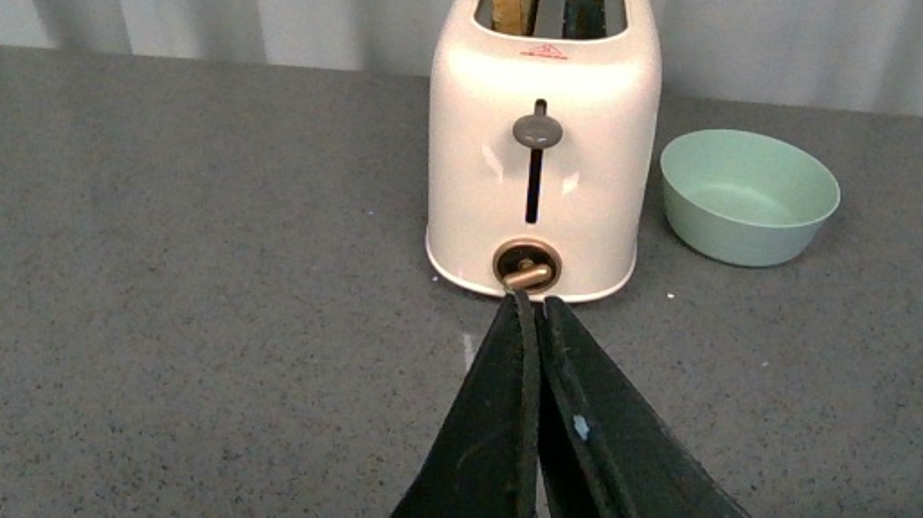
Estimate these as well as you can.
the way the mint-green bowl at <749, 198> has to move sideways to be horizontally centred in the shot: left.
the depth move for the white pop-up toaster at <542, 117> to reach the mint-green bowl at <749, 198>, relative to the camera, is farther
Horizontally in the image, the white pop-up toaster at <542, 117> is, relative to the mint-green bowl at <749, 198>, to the left.
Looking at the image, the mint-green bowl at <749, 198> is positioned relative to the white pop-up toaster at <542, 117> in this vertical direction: down.
